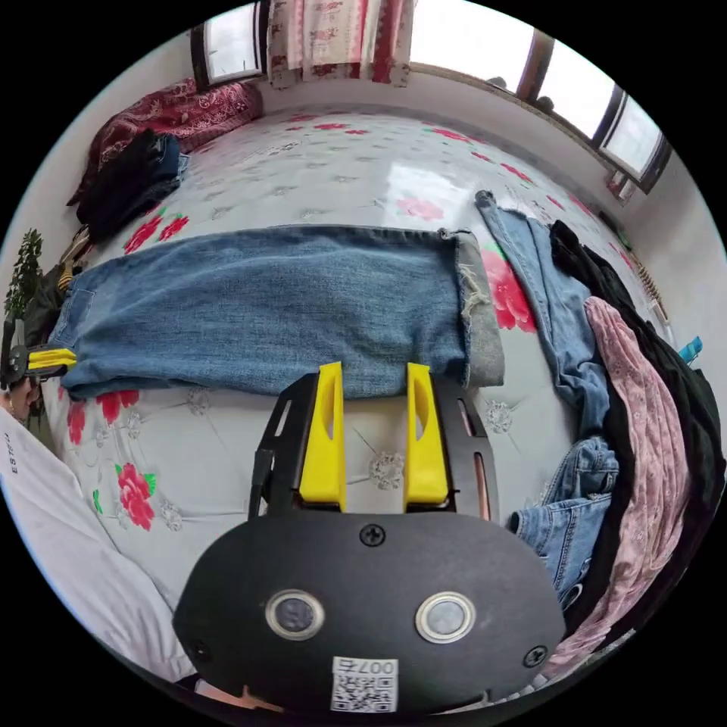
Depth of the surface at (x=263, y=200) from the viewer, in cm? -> 28.0 cm.
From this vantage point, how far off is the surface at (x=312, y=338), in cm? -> 17.8 cm.
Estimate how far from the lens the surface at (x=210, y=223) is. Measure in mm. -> 261 mm.
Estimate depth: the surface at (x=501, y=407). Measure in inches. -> 7.5 in.
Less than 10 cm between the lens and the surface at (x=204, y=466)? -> No.
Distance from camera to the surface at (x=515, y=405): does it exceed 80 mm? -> Yes.
